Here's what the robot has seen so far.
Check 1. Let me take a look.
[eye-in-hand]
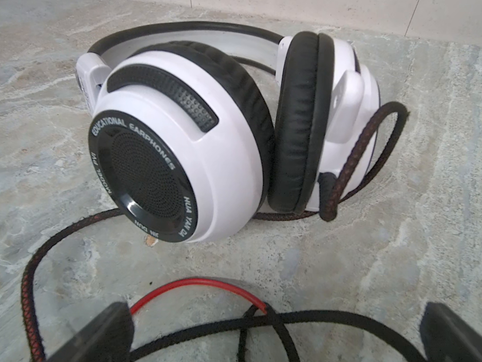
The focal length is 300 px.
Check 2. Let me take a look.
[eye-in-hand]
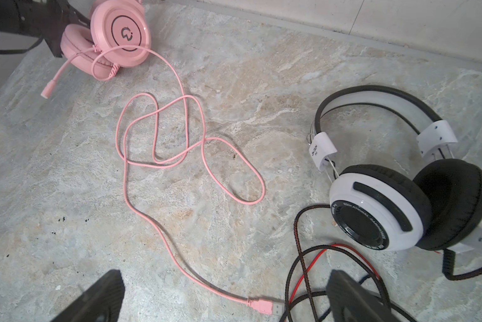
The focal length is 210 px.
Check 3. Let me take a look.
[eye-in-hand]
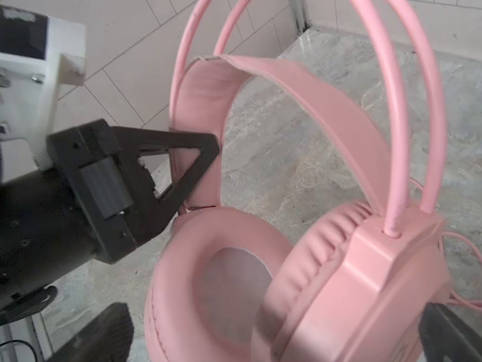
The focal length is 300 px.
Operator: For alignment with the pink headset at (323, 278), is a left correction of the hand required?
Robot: no
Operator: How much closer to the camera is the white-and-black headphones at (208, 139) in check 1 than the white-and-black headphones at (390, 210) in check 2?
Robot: 9.2 cm
